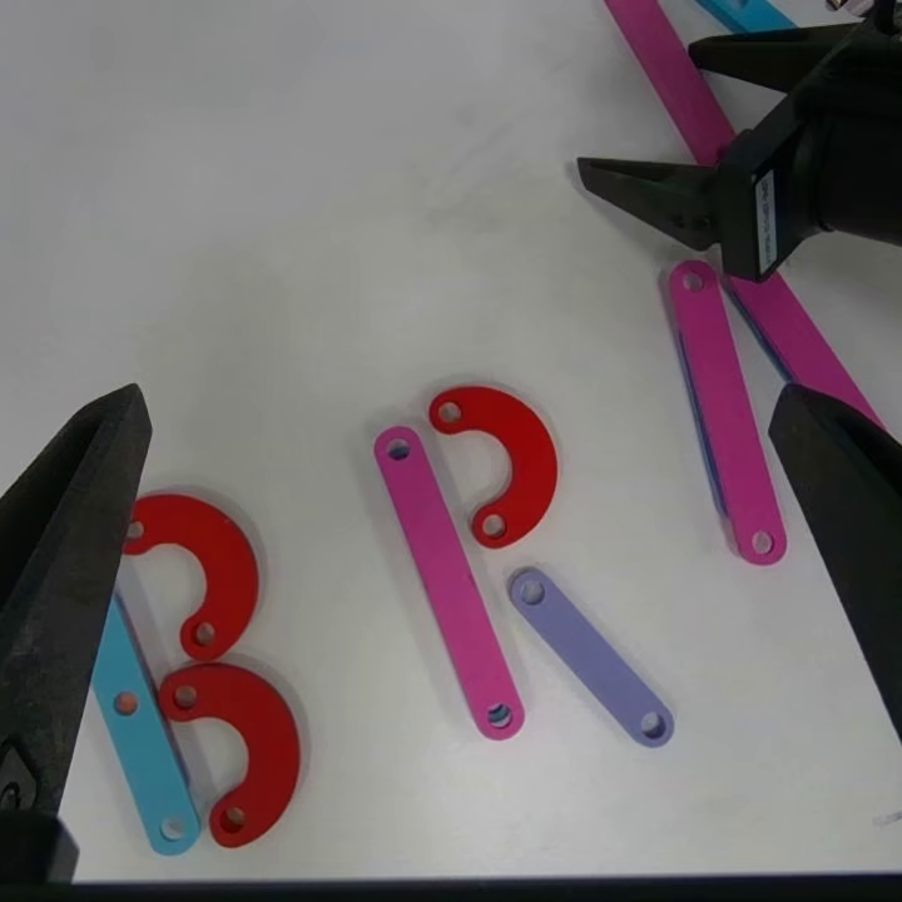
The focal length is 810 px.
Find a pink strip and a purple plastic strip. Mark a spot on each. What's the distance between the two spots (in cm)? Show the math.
Pink strip: at (396, 449), depth ≈ 33.5 cm
Purple plastic strip: at (546, 609), depth ≈ 32.8 cm
Offset across the image ≈ 8.9 cm
Depth offset = 33.5 − 32.8 = 0.7 cm
Straight-line distance = √(offset across the image² + depth offset²) = √(8.9² + 0.7²) = 8.9 cm
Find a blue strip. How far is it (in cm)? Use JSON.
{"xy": [140, 737], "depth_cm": 31.0}
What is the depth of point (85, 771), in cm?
31.9
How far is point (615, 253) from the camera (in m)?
0.355
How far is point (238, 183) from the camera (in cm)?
35.6
